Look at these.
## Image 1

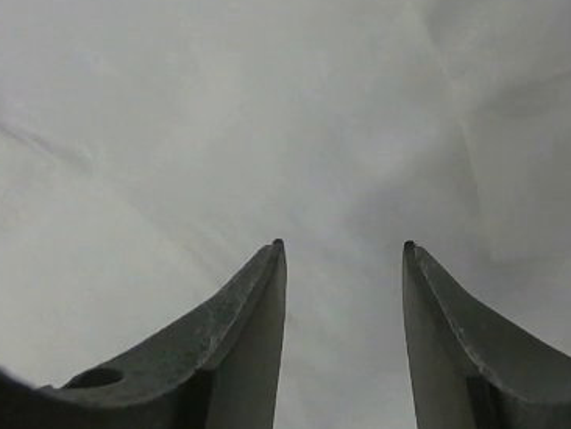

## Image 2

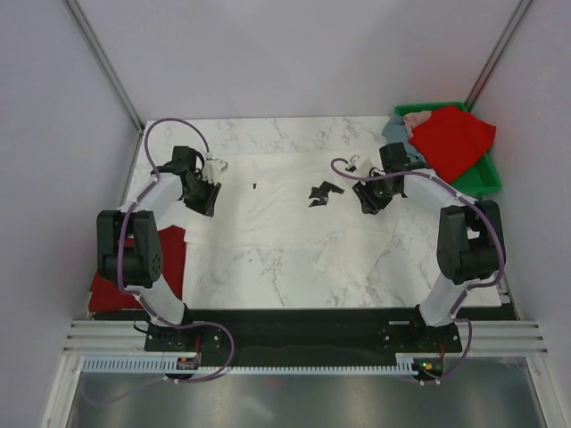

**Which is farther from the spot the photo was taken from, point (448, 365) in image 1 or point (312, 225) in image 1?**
Point (312, 225) in image 1.

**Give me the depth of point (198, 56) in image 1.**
17.8 centimeters.

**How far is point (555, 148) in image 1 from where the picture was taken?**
17.4 centimeters.

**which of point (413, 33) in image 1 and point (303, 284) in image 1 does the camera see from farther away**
Point (303, 284) in image 1.

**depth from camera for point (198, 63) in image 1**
17.8 centimeters.

